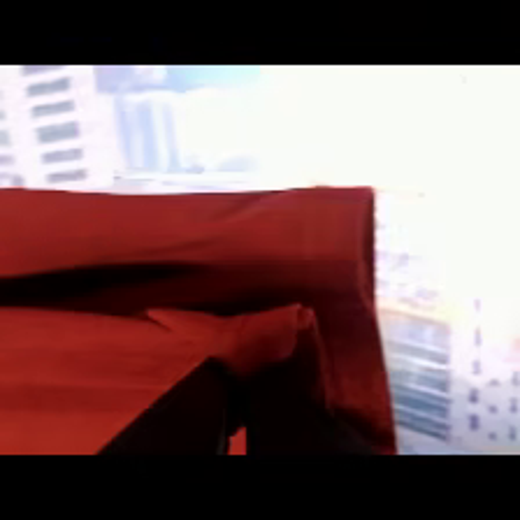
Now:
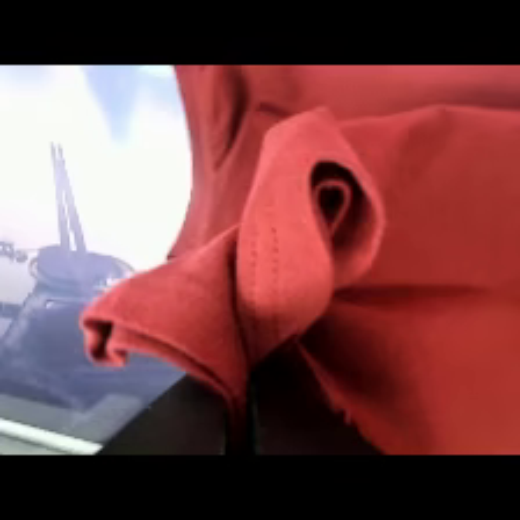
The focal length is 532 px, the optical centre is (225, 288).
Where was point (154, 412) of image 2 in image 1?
on the gripper
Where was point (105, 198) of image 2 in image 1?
out of view
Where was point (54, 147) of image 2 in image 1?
out of view
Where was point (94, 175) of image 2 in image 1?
out of view
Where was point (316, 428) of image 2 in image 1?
on the gripper
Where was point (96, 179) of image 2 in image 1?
out of view
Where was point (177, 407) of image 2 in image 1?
on the gripper
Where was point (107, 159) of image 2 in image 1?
out of view
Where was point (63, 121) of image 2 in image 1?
out of view
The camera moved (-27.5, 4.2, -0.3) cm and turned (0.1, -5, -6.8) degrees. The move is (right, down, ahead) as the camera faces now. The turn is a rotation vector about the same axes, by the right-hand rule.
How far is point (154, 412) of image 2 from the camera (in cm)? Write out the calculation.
Same point in image 1: it moves with the camera, so can't triangulate
Depth by eye ≈ 14.1 cm
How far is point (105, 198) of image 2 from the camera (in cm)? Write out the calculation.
Same point in image 1: out of view, so can't triangulate
Depth by eye ≈ 42.3 cm
